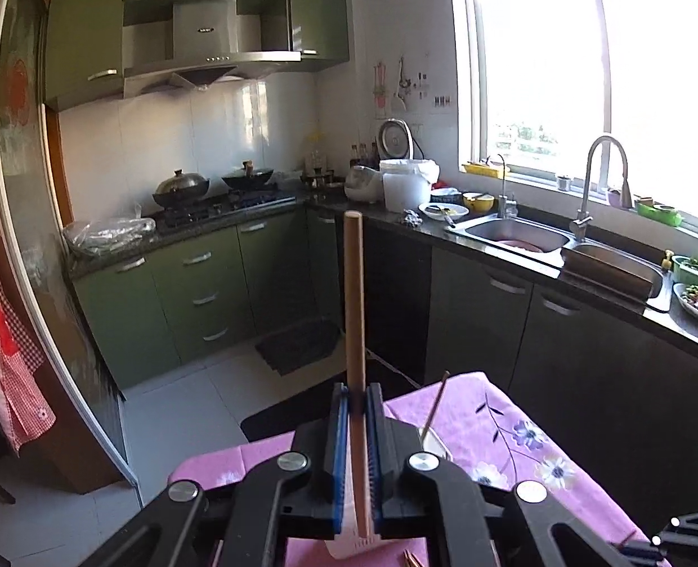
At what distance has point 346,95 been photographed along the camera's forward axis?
198.7 centimetres

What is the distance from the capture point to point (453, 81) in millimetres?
1453

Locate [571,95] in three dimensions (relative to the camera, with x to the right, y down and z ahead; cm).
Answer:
(96.2, -85.0, 112.5)

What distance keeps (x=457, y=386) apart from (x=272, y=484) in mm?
596

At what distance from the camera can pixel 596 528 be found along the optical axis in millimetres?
291

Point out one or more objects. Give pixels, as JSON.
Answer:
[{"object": "wooden-handled spatula", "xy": [356, 302]}]

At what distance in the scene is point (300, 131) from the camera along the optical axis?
2250 millimetres

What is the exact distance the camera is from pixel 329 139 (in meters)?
2.25

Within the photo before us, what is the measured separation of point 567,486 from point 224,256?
166.2cm

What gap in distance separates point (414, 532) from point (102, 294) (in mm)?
1721

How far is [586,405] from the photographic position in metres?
0.80

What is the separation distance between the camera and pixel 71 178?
1428 mm

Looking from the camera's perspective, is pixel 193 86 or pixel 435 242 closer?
pixel 435 242

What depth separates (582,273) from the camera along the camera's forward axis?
807 millimetres

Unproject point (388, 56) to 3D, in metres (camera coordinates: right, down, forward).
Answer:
(0.221, -1.321, 1.684)

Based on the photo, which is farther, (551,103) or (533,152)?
(533,152)

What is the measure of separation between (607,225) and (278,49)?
1.94 metres

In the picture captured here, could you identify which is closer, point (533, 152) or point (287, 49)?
point (533, 152)
